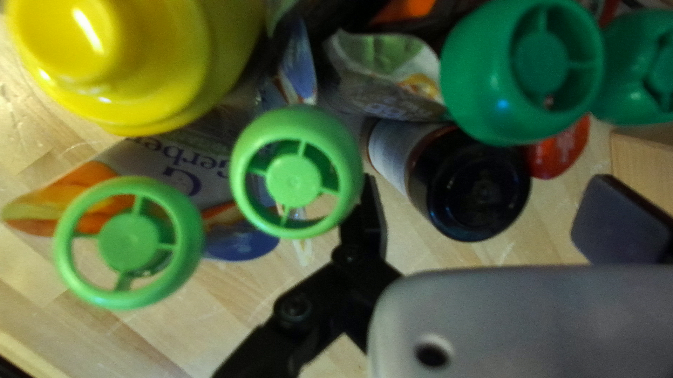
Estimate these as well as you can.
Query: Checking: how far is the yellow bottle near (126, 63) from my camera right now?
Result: approximately 7.5 centimeters
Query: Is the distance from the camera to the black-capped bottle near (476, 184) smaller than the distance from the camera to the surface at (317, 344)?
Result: no
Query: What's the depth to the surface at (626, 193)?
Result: approximately 13.3 centimeters
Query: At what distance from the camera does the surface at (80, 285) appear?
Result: approximately 7.6 centimeters
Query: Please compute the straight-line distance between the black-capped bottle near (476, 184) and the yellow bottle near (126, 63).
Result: approximately 12.0 centimeters
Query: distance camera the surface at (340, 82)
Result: approximately 12.8 centimeters
